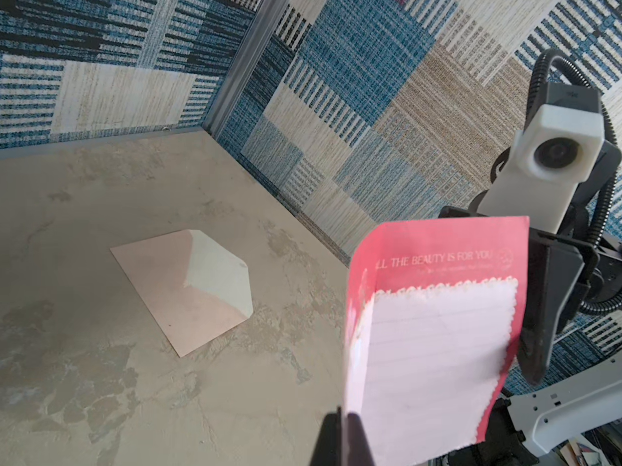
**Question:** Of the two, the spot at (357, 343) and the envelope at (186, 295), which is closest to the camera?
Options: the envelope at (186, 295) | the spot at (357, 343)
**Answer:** the spot at (357, 343)

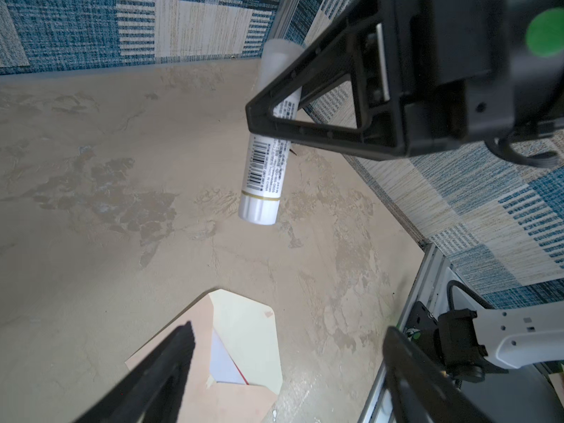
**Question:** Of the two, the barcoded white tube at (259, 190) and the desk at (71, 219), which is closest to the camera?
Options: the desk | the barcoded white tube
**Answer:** the barcoded white tube

